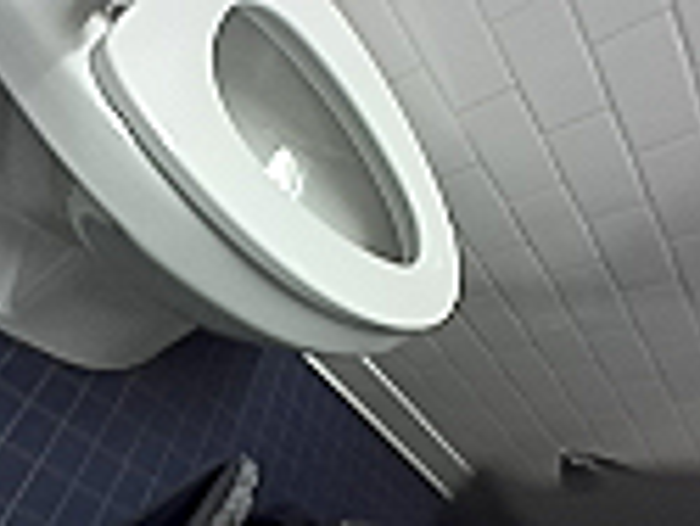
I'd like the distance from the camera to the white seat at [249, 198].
33.6 cm
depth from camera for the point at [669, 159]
64.2 cm
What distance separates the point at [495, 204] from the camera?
73.7 cm
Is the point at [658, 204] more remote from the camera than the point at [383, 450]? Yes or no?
No
